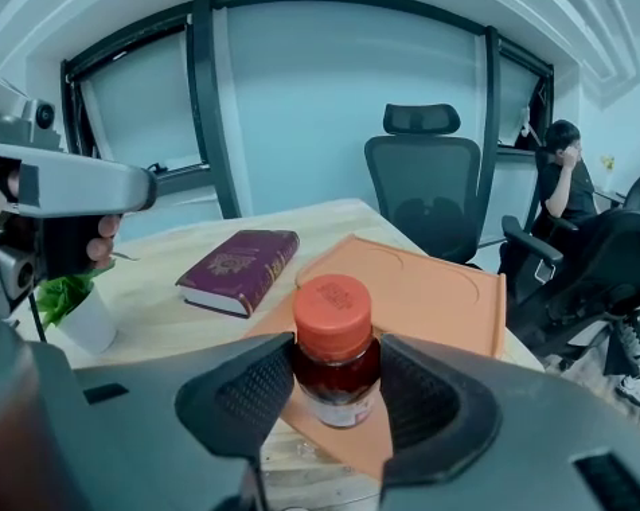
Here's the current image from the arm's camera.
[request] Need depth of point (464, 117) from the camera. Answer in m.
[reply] 0.969m
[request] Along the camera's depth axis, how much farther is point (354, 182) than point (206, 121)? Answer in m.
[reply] 0.360m
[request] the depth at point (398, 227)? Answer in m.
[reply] 0.805m
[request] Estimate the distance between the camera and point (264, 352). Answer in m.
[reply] 0.094m
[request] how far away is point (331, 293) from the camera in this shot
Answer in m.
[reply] 0.100m
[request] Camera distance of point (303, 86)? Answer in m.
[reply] 0.816m
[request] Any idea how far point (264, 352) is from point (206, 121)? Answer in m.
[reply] 1.055m
